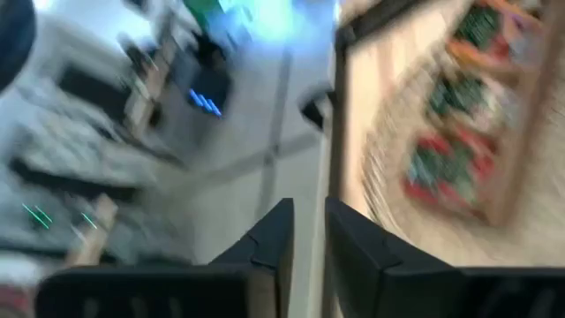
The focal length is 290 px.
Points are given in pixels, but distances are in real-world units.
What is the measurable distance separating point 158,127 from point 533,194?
3.402m

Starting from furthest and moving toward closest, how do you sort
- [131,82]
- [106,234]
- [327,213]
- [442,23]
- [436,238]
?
1. [131,82]
2. [106,234]
3. [442,23]
4. [436,238]
5. [327,213]

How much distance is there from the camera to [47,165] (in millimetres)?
3200

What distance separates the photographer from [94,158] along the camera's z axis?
3.442m

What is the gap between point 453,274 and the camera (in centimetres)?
3.7

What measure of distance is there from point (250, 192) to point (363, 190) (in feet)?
6.351

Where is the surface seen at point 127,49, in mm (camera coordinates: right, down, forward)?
(-1871, -1348, 3388)

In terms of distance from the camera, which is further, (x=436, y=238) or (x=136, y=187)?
(x=136, y=187)

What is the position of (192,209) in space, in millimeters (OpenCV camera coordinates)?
(-1028, 535, 3189)

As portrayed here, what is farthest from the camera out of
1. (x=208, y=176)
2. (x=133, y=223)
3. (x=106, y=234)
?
(x=208, y=176)

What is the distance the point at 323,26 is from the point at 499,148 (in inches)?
91.31

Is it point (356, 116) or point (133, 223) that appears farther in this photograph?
point (133, 223)

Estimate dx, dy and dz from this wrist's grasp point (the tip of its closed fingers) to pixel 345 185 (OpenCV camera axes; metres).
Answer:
(0.086, 0.019, 0.340)

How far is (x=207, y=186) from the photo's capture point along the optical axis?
3067 mm

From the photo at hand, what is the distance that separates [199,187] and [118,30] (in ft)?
7.178

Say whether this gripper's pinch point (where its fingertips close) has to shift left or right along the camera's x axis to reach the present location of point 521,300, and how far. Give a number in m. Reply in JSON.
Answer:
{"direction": "right", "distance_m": 0.020}

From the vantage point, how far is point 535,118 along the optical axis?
240 millimetres

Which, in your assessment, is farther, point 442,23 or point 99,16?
point 99,16

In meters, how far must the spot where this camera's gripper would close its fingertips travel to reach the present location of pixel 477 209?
0.209

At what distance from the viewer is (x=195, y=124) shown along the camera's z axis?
350.5cm

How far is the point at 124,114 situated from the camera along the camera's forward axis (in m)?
3.398

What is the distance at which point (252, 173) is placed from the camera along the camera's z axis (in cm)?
239.8

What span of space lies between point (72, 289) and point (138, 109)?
3.568m

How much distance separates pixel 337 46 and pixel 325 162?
251mm

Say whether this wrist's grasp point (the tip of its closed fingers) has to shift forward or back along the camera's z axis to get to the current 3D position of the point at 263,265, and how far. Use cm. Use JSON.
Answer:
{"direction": "back", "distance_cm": 5.0}

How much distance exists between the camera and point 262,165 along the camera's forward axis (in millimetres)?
2299

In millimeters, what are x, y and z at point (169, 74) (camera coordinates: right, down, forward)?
(-1376, -1051, 3433)
